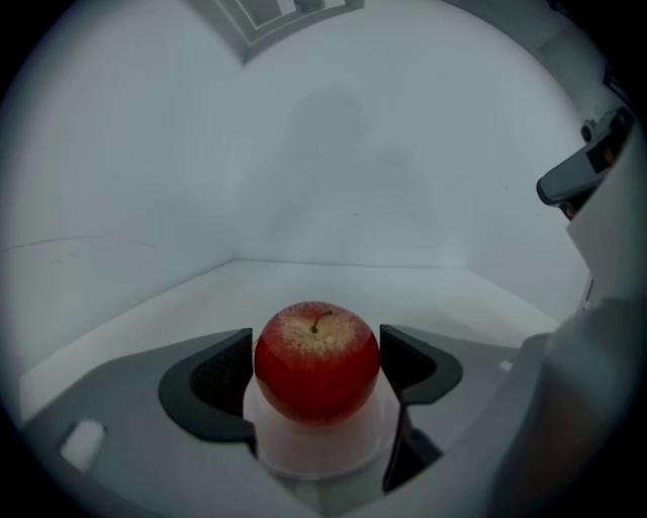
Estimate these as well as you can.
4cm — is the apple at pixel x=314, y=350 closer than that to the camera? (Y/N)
N

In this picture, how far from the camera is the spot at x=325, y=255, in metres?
About 0.47m

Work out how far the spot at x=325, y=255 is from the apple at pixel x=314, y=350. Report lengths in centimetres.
About 40cm

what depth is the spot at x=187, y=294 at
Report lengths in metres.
About 0.25m

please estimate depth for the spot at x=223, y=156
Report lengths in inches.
About 15in

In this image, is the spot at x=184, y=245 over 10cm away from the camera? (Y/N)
Y

